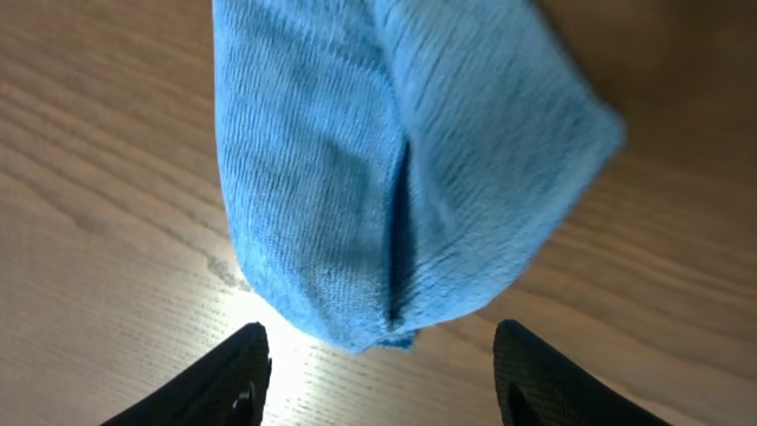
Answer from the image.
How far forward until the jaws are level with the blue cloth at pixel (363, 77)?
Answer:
Looking down the gripper's axis, the fingertips are behind the blue cloth at pixel (363, 77) by 3.8 in.
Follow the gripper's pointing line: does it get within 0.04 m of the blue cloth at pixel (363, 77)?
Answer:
no
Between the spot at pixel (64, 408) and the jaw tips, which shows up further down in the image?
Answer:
The spot at pixel (64, 408) is further down in the image.
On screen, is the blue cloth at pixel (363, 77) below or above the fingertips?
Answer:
In the image, the blue cloth at pixel (363, 77) is above the fingertips.
